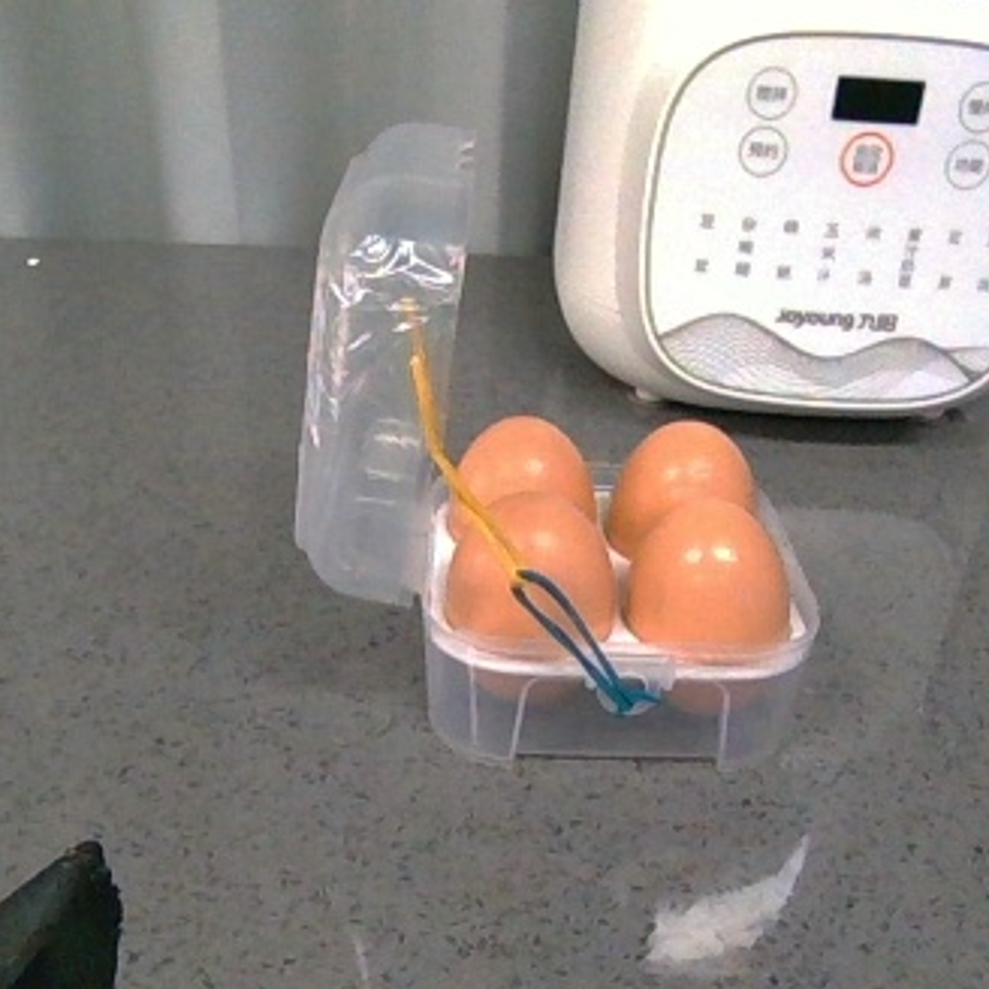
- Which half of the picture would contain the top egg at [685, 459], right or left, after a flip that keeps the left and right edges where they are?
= right
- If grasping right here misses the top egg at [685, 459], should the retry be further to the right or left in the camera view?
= right
